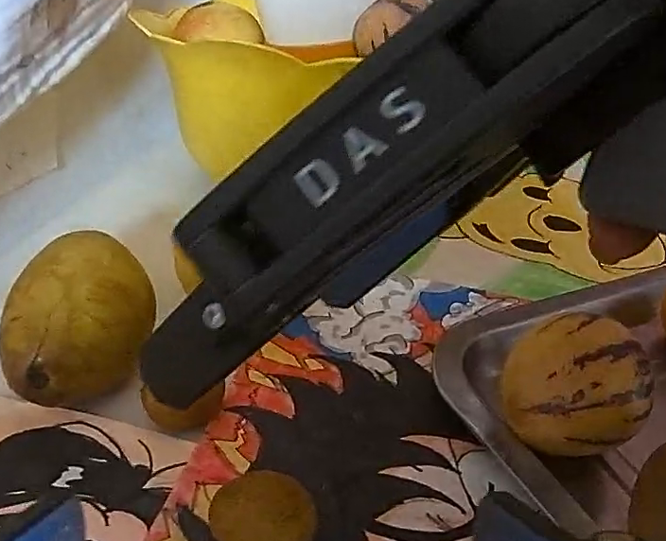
Query: closest to cam between the surface at column 141, row 11 and the surface at column 435, row 162?
Options: the surface at column 435, row 162 | the surface at column 141, row 11
Result: the surface at column 435, row 162
Query: closest to cam between the surface at column 234, row 491 and the surface at column 202, row 468?
Options: the surface at column 234, row 491 | the surface at column 202, row 468
Result: the surface at column 234, row 491
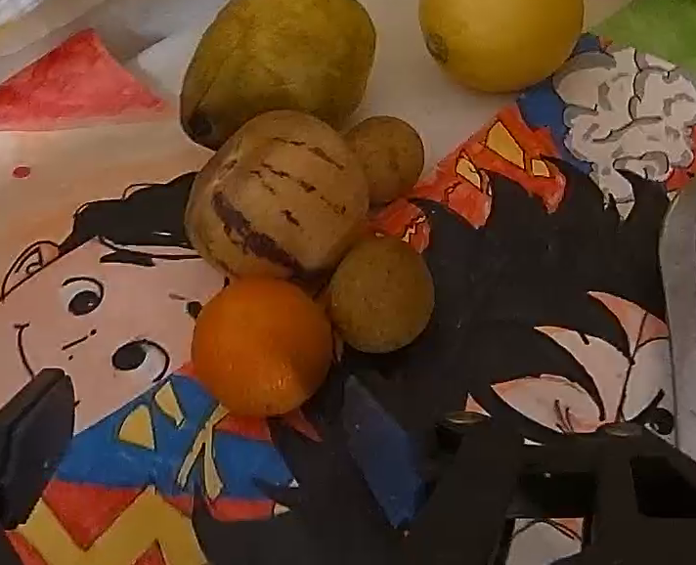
Query: closest to cam between the surface at column 428, row 461 and the surface at column 63, row 137?
Options: the surface at column 63, row 137 | the surface at column 428, row 461
Result: the surface at column 428, row 461
Query: closest to cam between the surface at column 619, row 273 and the surface at column 606, row 117?
Options: the surface at column 606, row 117 | the surface at column 619, row 273
Result: the surface at column 619, row 273
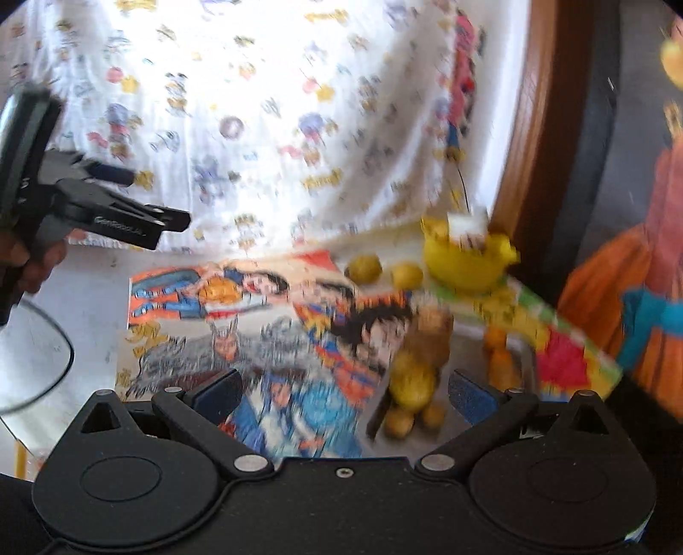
Query: closest to cam between the surface at column 484, row 161 and the surface at column 457, row 47?
Options: the surface at column 457, row 47 | the surface at column 484, row 161
Result: the surface at column 457, row 47
Query: closest to cam between the surface at column 403, row 165 and the surface at column 577, row 365?
Options: the surface at column 577, row 365 | the surface at column 403, row 165
Result: the surface at column 577, row 365
